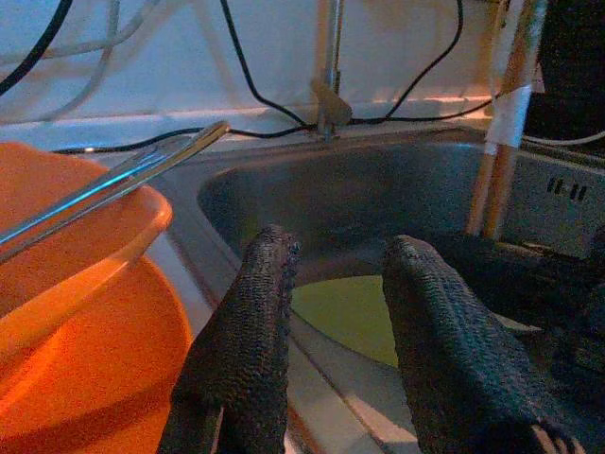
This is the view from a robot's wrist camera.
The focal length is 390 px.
Please tell me the depth of the point at [319, 36] as seen from the camera. (Unit: mm) The point at [319, 36] sits about 494 millimeters away.
What depth does the camera see the point at [181, 37] at? (Unit: mm) Its depth is about 421 millimeters.
From this vantage point, how far off is the point at [181, 325]? (Unit: mm) The camera is 158 millimeters from the point at [181, 325].
The point at [119, 416] — depth? (Unit: mm) I'd estimate 141 millimeters.
Length of the straight line joining the point at [119, 416] and the point at [101, 119]? (Unit: mm) ~361 millimeters
Looking at this photo, is the point at [458, 344] or the point at [101, 119] farther from where the picture was taken? The more distant is the point at [101, 119].
